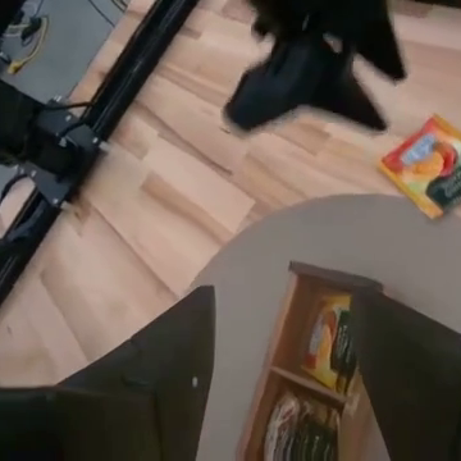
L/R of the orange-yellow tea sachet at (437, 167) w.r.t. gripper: Right
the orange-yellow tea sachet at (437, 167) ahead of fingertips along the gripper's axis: 24.2 cm
